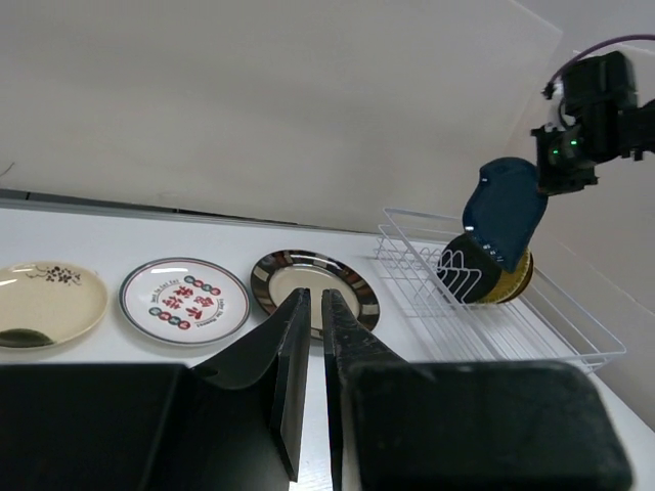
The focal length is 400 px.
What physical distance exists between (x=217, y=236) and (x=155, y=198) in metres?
0.140

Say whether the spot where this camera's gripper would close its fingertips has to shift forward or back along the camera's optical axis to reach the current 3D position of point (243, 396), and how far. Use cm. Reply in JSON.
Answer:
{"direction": "back", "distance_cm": 10.0}

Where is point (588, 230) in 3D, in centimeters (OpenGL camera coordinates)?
(55.8, 4.5, -85.7)

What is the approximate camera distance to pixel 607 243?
2.705ft

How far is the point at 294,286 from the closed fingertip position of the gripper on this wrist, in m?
0.535

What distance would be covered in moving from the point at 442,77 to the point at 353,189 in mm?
297

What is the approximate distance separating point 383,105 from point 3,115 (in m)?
0.638

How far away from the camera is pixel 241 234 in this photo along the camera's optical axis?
76.9 cm

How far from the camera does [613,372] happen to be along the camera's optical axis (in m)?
0.797

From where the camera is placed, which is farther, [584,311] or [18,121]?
[584,311]

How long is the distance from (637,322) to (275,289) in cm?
69.9

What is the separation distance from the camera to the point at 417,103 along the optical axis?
838mm

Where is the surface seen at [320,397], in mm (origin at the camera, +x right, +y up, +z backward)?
(-13, -191, -523)

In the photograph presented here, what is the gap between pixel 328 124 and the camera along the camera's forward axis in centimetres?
79.0

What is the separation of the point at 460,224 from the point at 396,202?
0.245 meters

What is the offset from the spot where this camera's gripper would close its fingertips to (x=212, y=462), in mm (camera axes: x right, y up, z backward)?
(-9, -10, 101)

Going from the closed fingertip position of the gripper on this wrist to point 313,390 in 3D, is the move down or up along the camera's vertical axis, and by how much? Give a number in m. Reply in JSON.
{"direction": "down", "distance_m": 0.167}

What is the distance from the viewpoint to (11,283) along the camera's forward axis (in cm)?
49.7

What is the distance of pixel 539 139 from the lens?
0.551 metres

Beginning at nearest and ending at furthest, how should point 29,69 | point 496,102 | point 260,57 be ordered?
point 29,69 < point 260,57 < point 496,102

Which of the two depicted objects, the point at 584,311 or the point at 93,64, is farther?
the point at 584,311

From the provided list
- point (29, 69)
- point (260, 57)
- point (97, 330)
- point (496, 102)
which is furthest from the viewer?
point (496, 102)

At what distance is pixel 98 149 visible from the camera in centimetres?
65.8

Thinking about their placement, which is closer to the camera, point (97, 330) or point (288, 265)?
point (97, 330)

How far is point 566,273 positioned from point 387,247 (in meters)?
0.407

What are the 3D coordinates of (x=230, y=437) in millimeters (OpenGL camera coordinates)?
(-14, -26, -56)

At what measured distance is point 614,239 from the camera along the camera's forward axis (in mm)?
811
